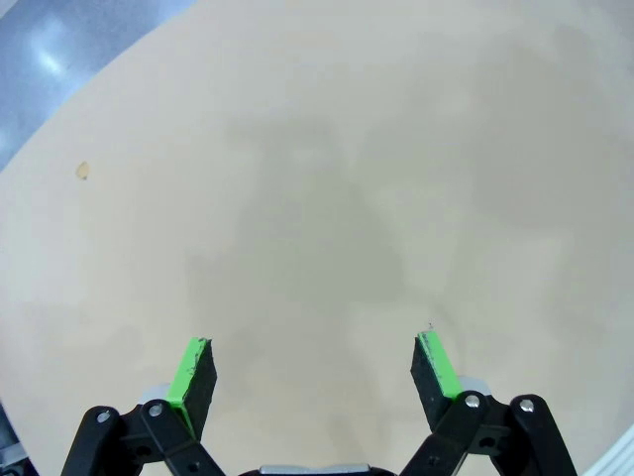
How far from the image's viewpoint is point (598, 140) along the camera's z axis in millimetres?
249

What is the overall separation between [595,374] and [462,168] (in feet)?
0.704

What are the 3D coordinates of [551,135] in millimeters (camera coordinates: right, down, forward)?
(203, -93, 254)

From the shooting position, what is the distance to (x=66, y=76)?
4.192 ft

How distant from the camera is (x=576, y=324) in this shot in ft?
0.767

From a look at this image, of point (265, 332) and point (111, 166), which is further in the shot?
point (111, 166)

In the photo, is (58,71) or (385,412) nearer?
(385,412)

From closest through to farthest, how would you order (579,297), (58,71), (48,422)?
(579,297) → (48,422) → (58,71)

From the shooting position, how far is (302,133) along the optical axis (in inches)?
10.67

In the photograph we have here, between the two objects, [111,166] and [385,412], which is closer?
[385,412]

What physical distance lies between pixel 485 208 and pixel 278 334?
7.15 inches

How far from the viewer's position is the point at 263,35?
11.27 inches

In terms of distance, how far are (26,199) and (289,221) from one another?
0.959 ft

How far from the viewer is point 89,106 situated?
0.296 meters

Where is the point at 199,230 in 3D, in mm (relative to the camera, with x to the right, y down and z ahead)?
(-90, -10, 269)

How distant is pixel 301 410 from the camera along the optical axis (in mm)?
246

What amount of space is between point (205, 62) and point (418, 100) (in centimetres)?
19.1

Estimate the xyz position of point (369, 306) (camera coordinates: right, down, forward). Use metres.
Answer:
(0.038, 0.045, 0.251)

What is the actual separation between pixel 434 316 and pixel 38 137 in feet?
1.417

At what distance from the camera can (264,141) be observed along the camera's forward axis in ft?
0.895

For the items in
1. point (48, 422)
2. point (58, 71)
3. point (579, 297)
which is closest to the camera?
point (579, 297)

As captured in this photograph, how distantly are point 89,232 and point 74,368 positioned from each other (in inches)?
5.01

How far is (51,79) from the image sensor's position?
1290 millimetres
